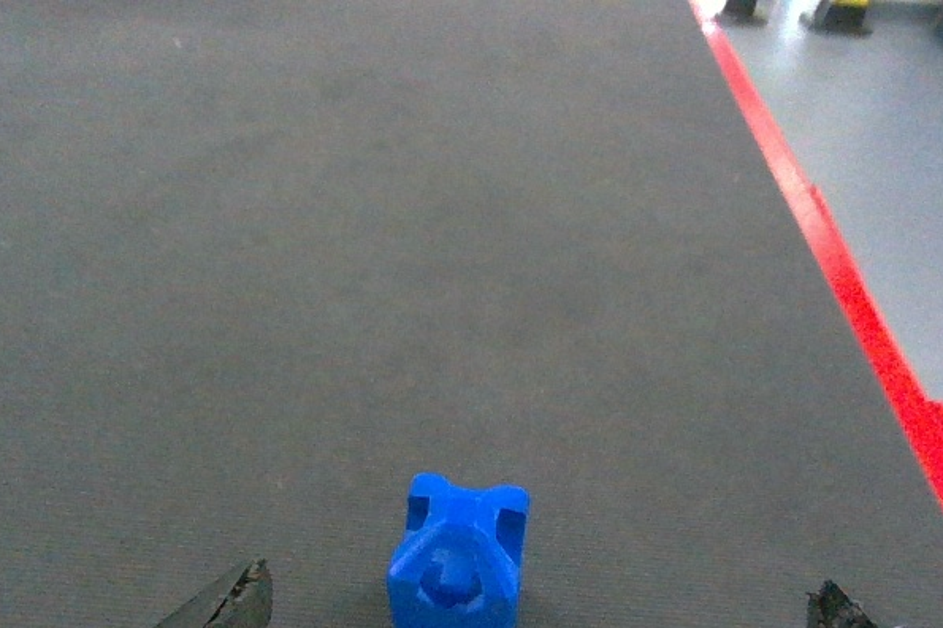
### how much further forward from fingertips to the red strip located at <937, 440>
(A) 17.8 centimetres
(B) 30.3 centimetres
(A)

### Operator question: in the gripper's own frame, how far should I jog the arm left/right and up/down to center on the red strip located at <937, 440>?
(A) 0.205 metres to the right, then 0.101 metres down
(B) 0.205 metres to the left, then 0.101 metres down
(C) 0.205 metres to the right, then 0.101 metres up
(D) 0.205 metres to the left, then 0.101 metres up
(A)

